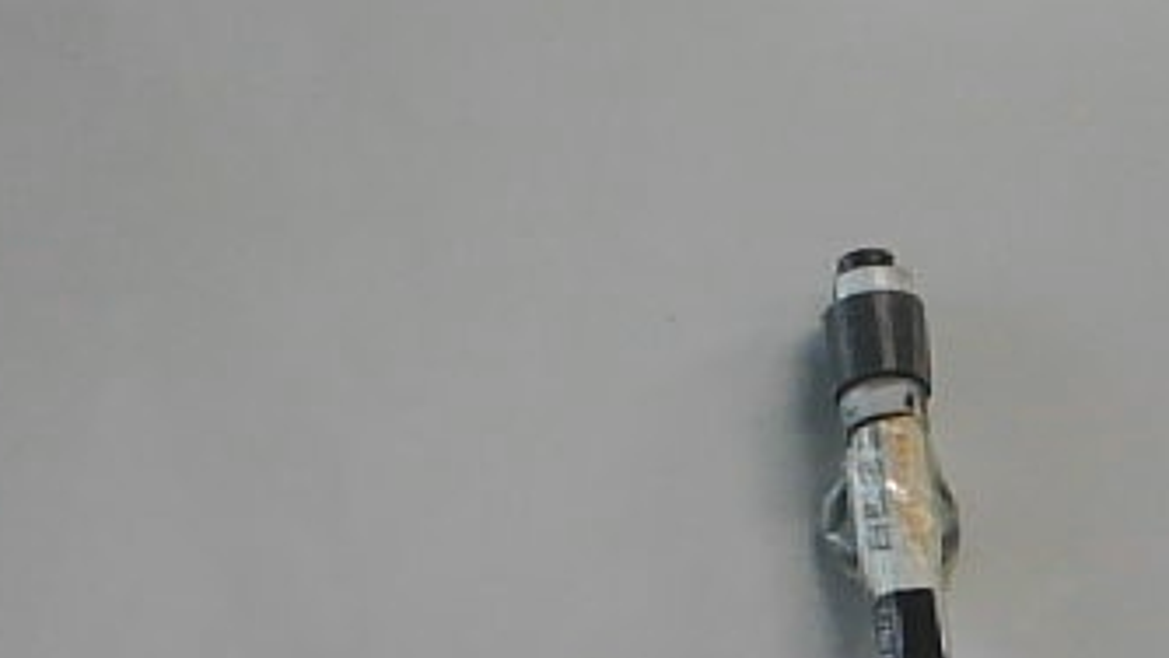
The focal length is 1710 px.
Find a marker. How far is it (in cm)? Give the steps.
Position in the image: (880, 330)
Edges: (857, 569), (944, 558)
Size in pixels = sqrt((944 - 857)**2 + (569 - 558)**2) = 88 px
True size ~ 1.9 cm
Distance = focal length * true size / size in pixels = 1710 * 1.9 / 88 = 36.9 cm
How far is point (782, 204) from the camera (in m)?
0.415
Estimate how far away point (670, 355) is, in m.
0.407
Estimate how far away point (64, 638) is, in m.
0.399
